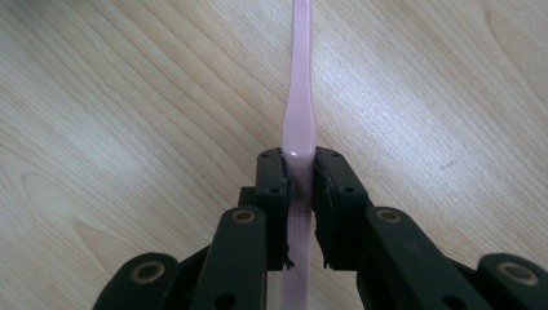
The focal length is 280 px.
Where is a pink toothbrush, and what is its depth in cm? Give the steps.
Location: (299, 116)
Endpoints: (283, 154), (314, 155)
Apparent span = √((314 − 283)² + (155 − 154)²) = 31 px
True span ≈ 1.1 cm
Depth = focal length × true span ÷ apparent span = 280 × 1.1 ÷ 31 = 9.9 cm
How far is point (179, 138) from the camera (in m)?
0.155
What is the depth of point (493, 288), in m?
0.054
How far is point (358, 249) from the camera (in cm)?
7.5
